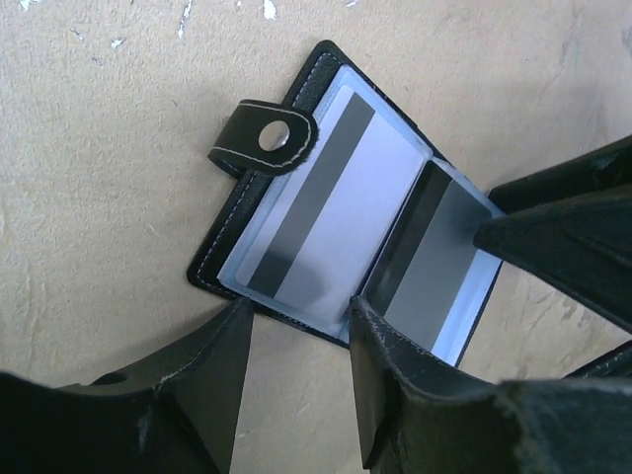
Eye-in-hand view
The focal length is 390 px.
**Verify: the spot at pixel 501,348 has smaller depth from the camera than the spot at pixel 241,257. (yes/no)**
No

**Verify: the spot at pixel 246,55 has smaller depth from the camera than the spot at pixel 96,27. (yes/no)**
No

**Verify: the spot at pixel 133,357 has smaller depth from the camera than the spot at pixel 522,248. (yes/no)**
Yes

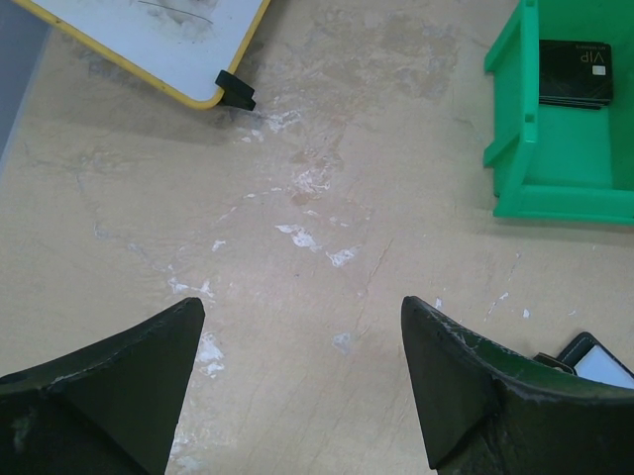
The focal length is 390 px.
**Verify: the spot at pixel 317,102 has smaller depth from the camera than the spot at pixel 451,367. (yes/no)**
No

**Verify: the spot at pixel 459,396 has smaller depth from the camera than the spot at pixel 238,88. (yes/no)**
Yes

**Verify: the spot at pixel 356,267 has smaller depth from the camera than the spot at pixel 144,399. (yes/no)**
No

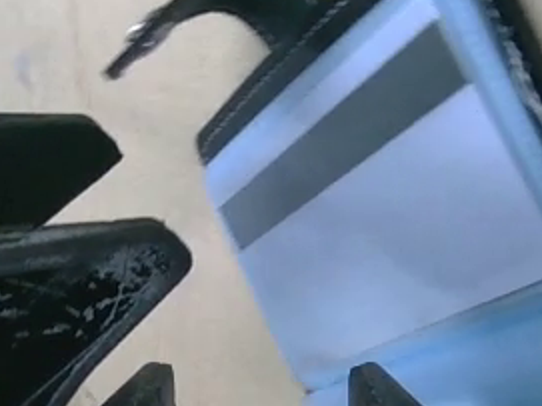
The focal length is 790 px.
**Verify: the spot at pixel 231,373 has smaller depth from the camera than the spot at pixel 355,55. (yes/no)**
No

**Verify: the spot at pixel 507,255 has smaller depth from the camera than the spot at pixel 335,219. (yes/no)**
Yes

